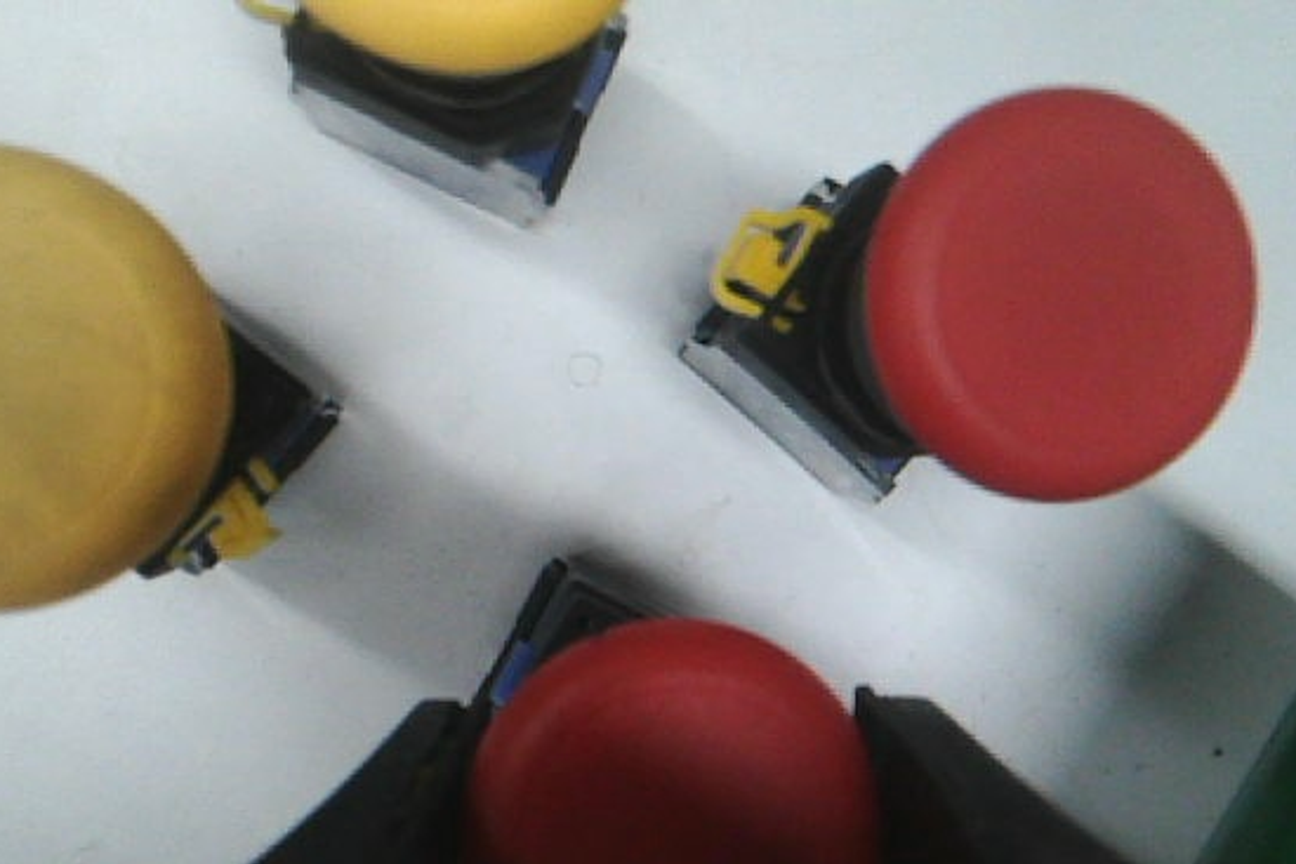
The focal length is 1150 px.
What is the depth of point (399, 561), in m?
0.17
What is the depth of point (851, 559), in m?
0.18
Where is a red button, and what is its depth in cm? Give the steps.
Location: (1059, 269)
Opposite edges: (1060, 90), (1060, 497)
Span in pixels = 497 - 90 = 407 px
Real span ≈ 3.7 cm
Depth = focal length * real span / span in pixels = 1150 * 3.7 / 407 = 10.5 cm
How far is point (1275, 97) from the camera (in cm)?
19.1
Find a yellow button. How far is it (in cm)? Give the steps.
Location: (69, 354)
Opposite edges: (70, 168), (70, 592)
Span in pixels = 592 - 168 = 424 px
Real span ≈ 3.4 cm
Depth = focal length * real span / span in pixels = 1150 * 3.4 / 424 = 9.2 cm
